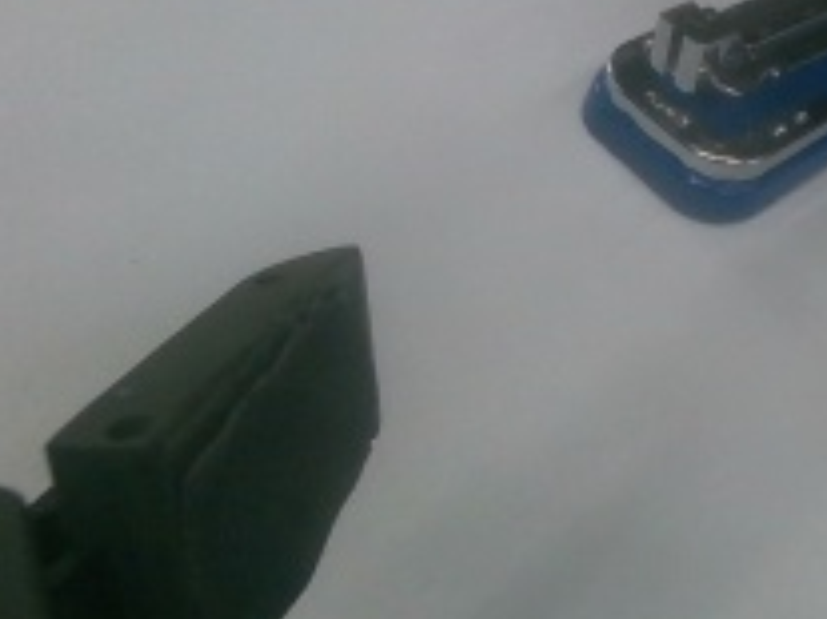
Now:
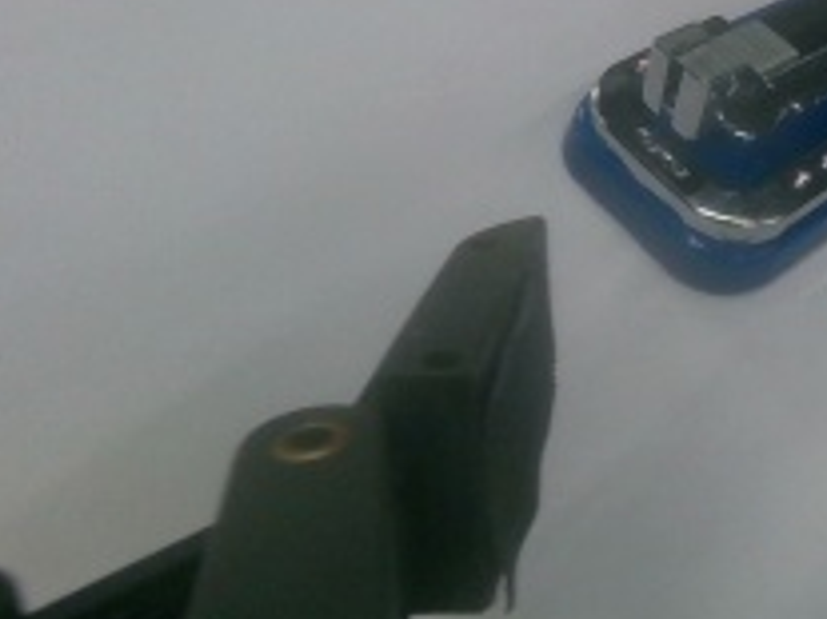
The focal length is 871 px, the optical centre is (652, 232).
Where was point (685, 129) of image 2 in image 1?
[685, 86]
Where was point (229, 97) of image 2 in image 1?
[303, 71]
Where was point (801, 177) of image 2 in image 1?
[779, 129]
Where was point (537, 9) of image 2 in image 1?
[556, 6]
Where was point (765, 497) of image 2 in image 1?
[752, 373]
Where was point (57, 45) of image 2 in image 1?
[158, 29]
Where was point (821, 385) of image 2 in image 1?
[797, 293]
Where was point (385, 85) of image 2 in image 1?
[432, 63]
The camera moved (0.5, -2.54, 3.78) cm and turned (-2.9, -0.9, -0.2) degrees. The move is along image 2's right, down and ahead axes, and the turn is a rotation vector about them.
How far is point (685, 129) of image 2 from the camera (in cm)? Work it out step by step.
Same point in image 1: (685, 86)
Lens distortion: small
Without the rotation = (685, 86) rotated by (2.9, 0.9, 0.2) degrees = (700, 40)
Shift in y = 40 - 129 = -89 px
Pixels from centre = 40 - 232 = -192 px
Depth = (focal length * move down - pixels from centre * move ahead) / shift = (871 * (-2.54) - (-192) * 3.78) / (-89) = (-2212.34 - (-725.76)) / (-89) = -1486.58 / (-89) = 16.7 cm
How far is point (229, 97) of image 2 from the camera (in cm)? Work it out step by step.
Same point in image 1: (303, 71)
Lens distortion: small
Without the rotation = (303, 71) rotated by (2.9, 0.9, 0.2) degrees = (316, 25)
Shift in x = 316 - 229 = 87 px
Pixels from centre = 316 - 652 = -336 px
Depth = (focal length * move right - pixels from centre * move ahead) / shift = (871 * 0.5 - (-336) * 3.78) / 87 = (435.5 - (-1270.08)) / 87 = 1705.58 / 87 = 19.6 cm
